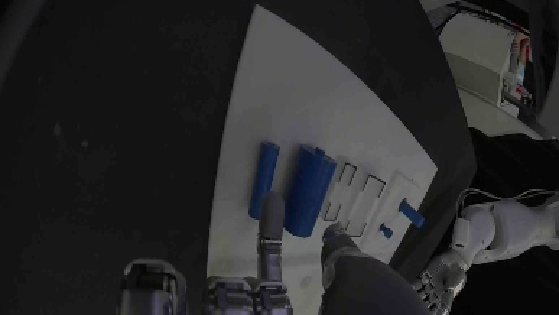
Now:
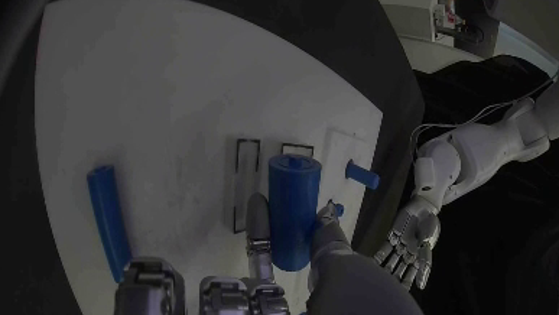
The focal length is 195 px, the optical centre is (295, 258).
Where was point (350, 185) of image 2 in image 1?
[399, 218]
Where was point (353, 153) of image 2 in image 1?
[407, 194]
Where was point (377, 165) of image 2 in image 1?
[424, 209]
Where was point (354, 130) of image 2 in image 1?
[413, 177]
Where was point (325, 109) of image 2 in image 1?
[397, 156]
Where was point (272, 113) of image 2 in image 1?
[364, 149]
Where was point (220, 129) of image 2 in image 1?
[334, 149]
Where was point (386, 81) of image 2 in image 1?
[446, 143]
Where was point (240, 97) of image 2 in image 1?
[350, 133]
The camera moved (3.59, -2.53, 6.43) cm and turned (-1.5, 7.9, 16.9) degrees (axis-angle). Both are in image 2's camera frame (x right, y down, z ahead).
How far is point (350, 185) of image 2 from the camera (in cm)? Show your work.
In image 1: (399, 218)
Lens distortion: too large to triangulate
Depth by eye ≈ 27.5 cm
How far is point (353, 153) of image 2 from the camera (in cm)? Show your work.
In image 1: (407, 194)
Lens distortion: too large to triangulate
Depth by eye ≈ 24.6 cm
